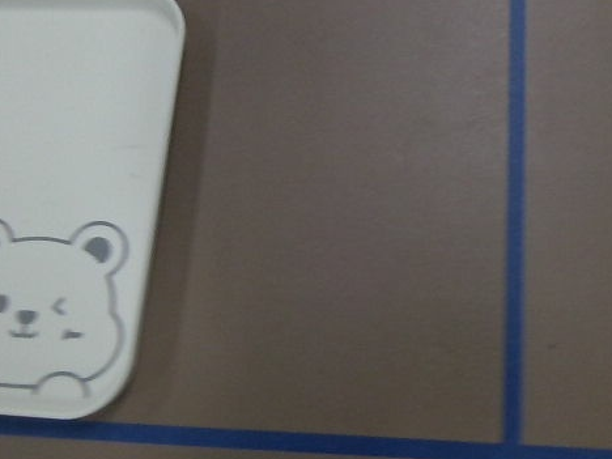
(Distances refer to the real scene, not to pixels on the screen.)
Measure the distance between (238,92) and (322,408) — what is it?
0.653ft

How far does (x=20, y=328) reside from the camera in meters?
0.36

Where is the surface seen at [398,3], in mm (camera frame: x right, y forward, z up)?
(59, 387, 144)

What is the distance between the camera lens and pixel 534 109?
1.175 feet

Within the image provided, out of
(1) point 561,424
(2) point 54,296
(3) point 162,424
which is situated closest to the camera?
(1) point 561,424

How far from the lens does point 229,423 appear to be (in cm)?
33.4

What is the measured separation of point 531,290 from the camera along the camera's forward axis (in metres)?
0.33

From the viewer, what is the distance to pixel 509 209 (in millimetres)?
345

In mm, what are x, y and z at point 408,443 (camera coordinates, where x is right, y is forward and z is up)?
(55, 319, -115)

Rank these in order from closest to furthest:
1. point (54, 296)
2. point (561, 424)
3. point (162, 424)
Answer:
1. point (561, 424)
2. point (162, 424)
3. point (54, 296)

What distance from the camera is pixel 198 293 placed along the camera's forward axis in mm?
355

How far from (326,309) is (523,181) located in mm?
138

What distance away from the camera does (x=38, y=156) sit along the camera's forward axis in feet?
1.28

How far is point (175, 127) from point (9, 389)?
180 mm

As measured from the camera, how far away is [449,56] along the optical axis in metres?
0.37

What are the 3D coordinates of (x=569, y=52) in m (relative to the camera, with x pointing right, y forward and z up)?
(0.162, 0.364, 0.109)

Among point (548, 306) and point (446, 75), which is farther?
point (446, 75)

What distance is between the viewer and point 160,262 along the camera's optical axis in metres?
0.36

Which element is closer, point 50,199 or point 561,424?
point 561,424

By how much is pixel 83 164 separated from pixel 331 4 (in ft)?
0.61

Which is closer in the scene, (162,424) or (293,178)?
(162,424)

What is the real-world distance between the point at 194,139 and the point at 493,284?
200 mm

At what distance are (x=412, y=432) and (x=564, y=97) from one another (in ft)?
0.71
